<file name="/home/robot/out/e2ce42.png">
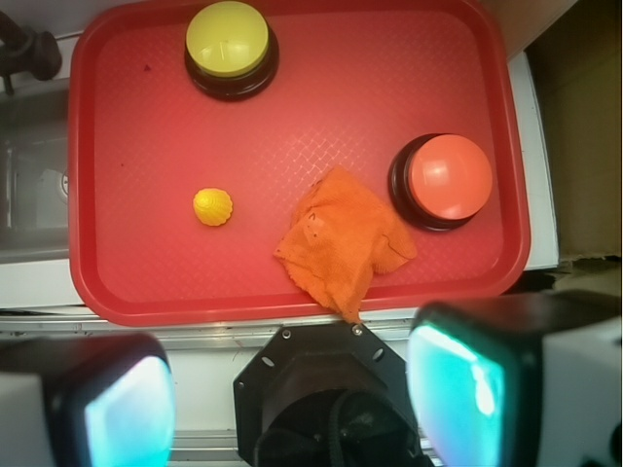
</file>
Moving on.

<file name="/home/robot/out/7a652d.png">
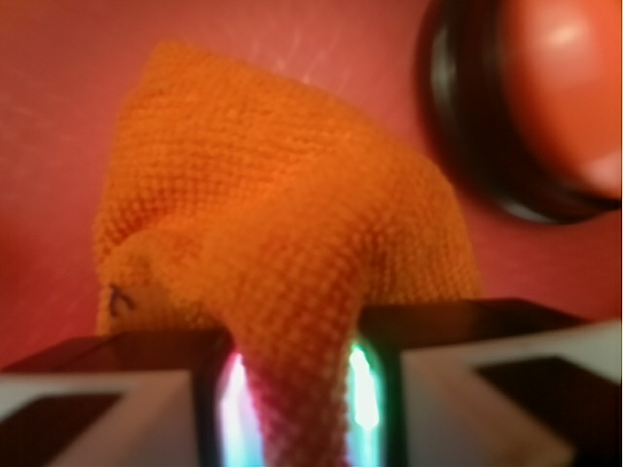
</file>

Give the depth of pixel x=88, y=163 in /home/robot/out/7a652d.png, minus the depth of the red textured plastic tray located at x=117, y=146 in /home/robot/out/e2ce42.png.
-8.0 inches

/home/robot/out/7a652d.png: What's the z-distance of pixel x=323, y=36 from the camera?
3.5 inches

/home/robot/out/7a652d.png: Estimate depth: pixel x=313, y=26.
3.4 inches

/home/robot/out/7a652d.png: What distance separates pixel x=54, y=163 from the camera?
3.5 inches

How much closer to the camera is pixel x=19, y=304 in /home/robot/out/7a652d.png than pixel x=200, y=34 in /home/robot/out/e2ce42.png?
7.0 inches

